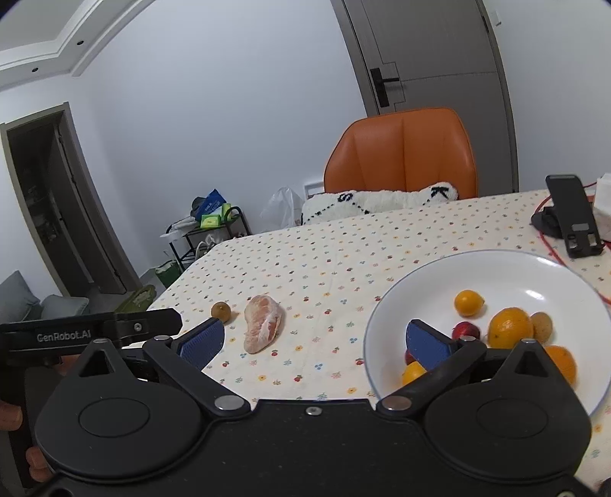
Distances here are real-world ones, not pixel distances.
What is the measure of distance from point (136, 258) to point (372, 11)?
285.1 centimetres

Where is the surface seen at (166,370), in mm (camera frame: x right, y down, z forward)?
(-41, 32, 66)

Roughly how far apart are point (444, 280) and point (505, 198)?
0.296 m

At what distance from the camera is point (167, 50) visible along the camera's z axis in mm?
1470

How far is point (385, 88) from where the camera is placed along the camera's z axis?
4.539 ft

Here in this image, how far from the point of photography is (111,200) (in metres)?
2.197

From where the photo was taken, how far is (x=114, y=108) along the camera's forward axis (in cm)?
177.4

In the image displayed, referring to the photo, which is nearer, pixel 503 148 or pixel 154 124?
pixel 503 148

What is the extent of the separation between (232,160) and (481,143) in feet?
5.295

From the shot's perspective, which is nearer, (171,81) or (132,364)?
(132,364)

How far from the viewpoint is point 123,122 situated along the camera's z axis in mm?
1830

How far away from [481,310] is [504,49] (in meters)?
1.646

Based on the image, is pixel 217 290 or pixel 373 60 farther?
pixel 373 60

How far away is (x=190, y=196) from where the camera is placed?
6.727 ft

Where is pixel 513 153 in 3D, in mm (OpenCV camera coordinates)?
(1204, -604, 1340)

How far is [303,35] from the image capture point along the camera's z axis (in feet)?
4.323

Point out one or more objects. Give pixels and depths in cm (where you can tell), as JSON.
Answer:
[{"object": "segment", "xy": [264, 323], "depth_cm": 29.6}, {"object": "red fruit", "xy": [466, 331]}, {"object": "black phone stand", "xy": [573, 214]}, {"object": "white plate", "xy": [508, 264], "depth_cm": 23.0}]

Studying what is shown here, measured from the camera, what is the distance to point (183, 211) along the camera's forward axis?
7.000ft
